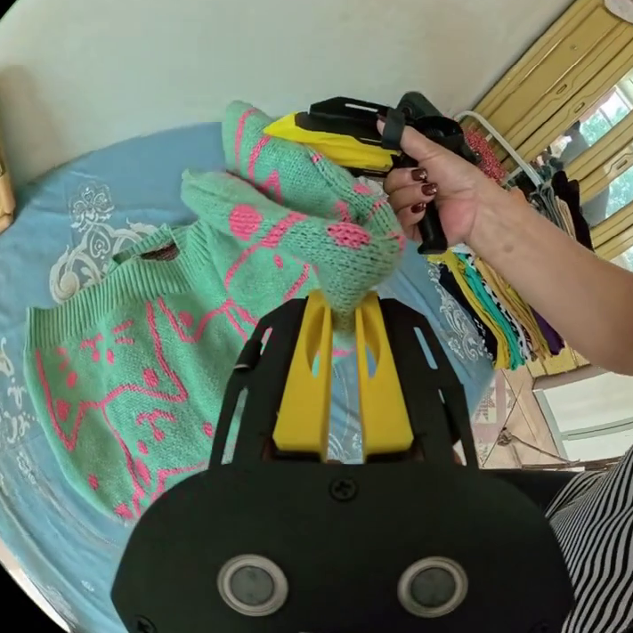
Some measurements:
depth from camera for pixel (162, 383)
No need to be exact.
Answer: 30 centimeters
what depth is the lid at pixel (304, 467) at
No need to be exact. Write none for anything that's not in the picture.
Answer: none
